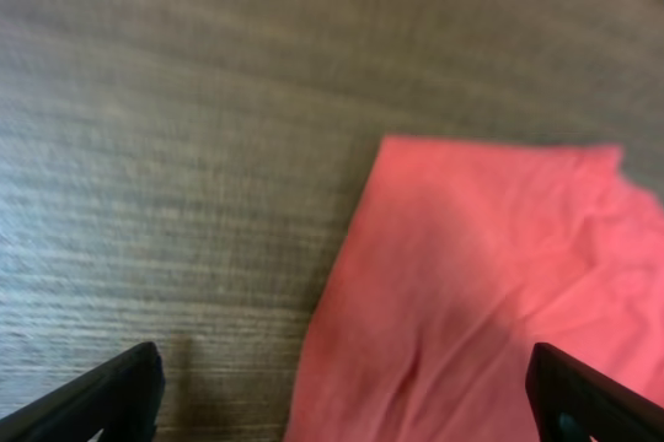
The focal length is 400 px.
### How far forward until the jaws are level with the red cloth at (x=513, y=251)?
61 millimetres.

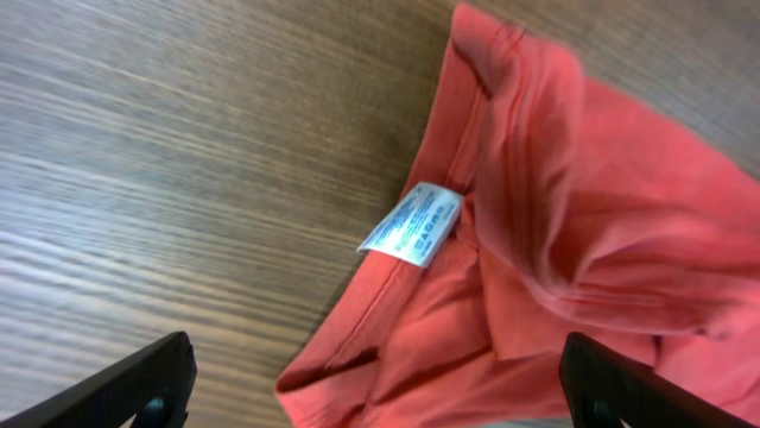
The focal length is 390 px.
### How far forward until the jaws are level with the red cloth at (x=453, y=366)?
53 millimetres.

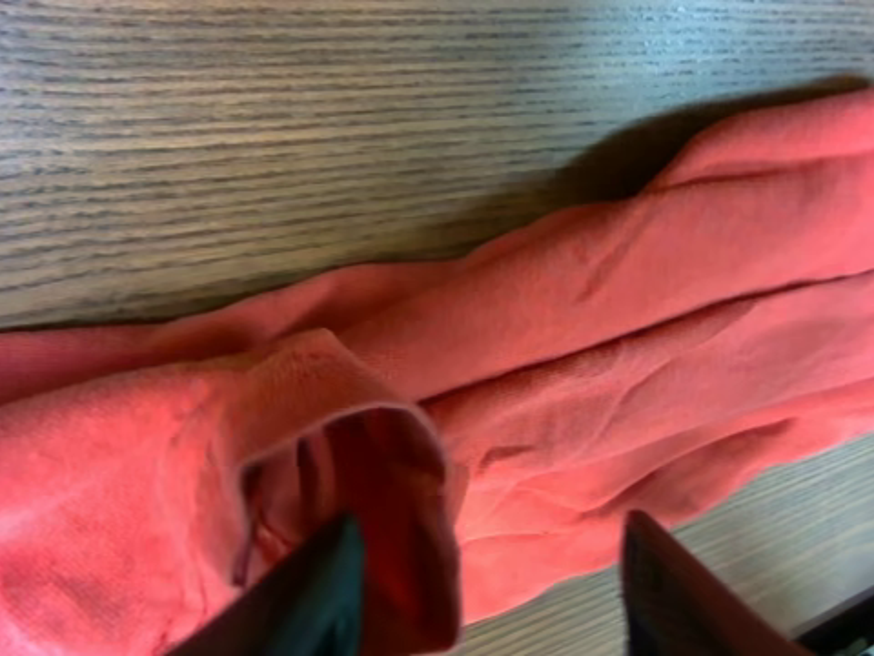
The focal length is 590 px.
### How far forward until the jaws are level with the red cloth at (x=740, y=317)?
85 millimetres.

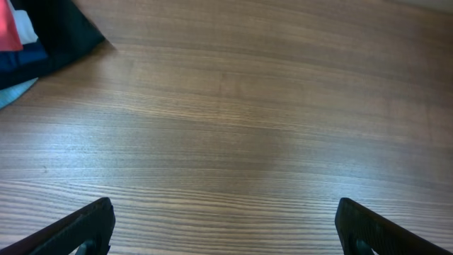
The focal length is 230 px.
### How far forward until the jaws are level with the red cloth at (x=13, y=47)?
225 millimetres.

